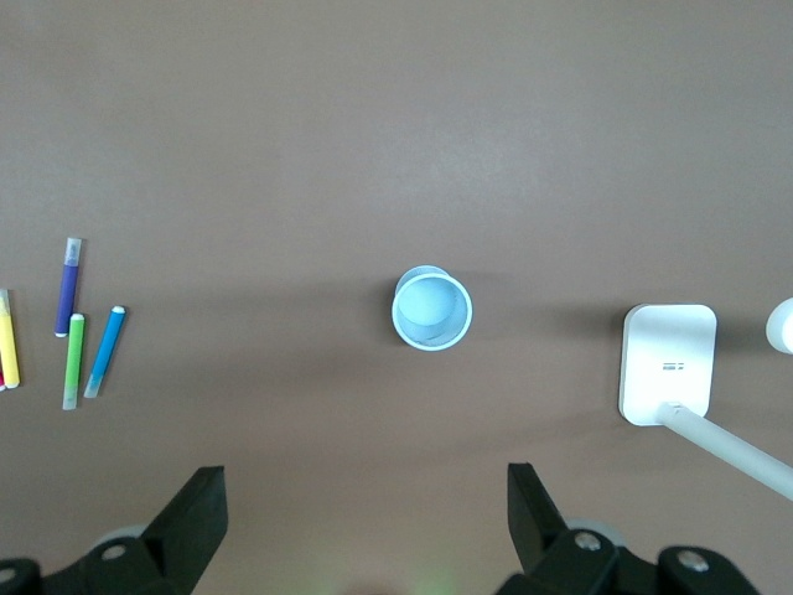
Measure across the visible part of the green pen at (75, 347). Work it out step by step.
Actual size ≈ 13.5 cm
Opposite edges: (70, 410), (78, 313)
Size in pixels = √((78 - 70)² + (410 - 313)²) = 97 px
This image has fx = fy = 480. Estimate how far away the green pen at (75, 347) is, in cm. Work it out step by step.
Distance from the camera = focal length · actual size / size in pixels = 480 · 13.5 / 97 = 66.8 cm
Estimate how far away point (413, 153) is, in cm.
60.5
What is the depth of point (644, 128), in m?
0.605
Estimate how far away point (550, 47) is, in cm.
58.7
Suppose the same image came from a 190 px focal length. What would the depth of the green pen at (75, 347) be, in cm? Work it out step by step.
Distance from the camera = focal length · actual size / size in pixels = 190 · 13.5 / 97 = 26.4 cm
